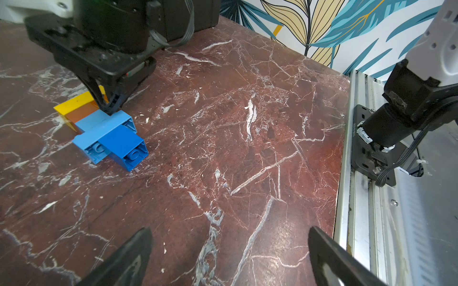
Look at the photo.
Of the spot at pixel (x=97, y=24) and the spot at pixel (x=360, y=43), the spot at pixel (x=360, y=43) is lower.
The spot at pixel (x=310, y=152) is 0 cm above the tabletop.
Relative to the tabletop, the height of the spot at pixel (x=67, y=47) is 13 cm.
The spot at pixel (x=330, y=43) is 4 cm above the tabletop.
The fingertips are 10 cm off the tabletop.
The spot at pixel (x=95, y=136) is 3 cm above the tabletop.
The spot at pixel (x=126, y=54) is 12 cm above the tabletop.
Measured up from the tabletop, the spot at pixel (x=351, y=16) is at 11 cm.
